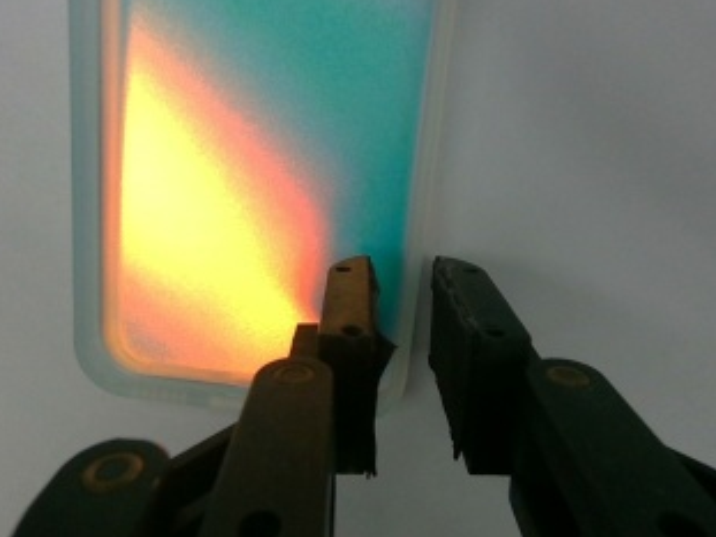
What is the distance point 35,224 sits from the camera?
0.116m

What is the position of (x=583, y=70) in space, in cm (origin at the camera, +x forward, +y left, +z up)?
(10.0, -4.5, 4.0)

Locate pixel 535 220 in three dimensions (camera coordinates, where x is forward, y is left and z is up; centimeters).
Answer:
(10.8, -3.8, 1.0)

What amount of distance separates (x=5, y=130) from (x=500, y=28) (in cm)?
10.8

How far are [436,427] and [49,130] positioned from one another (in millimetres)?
112

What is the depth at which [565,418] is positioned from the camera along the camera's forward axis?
5.8cm

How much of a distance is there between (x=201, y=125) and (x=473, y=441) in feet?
0.271

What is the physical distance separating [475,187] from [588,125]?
2.6 cm

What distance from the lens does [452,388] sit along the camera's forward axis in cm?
7.8

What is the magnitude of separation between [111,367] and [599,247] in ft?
0.386

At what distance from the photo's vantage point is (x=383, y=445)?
0.124m

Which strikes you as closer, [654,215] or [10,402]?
[654,215]

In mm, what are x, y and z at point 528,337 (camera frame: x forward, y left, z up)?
(69, -24, -10)

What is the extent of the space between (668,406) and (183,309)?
11.6 centimetres

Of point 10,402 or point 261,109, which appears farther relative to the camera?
point 10,402

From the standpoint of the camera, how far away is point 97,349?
0.401 ft

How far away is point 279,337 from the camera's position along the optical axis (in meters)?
0.118

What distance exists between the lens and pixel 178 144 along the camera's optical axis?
4.27 inches

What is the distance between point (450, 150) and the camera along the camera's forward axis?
0.105m

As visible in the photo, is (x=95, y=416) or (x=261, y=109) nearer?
(x=261, y=109)

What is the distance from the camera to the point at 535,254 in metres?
0.109
